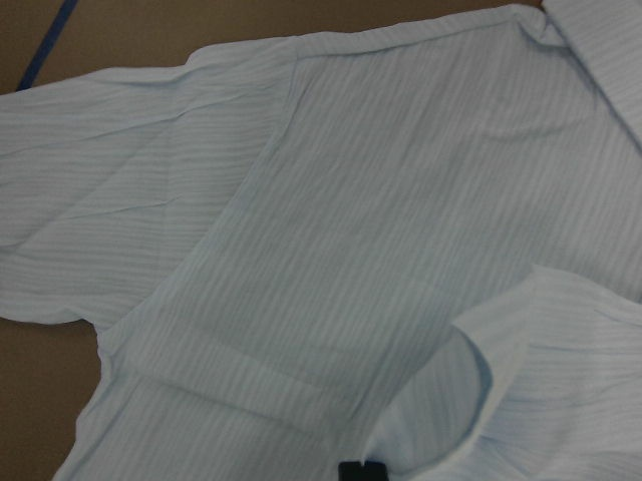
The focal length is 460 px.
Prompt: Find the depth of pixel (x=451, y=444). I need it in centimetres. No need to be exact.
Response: Estimated at 19 centimetres.

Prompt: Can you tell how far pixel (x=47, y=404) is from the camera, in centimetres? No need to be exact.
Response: Around 28 centimetres.

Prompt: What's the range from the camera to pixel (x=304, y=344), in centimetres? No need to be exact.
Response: Estimated at 26 centimetres.

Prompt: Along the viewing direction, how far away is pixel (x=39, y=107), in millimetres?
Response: The depth is 317 millimetres.

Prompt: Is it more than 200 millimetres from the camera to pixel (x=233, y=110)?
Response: Yes

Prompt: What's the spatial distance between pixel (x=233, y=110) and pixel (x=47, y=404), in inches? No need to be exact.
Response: That's roughly 8 inches.

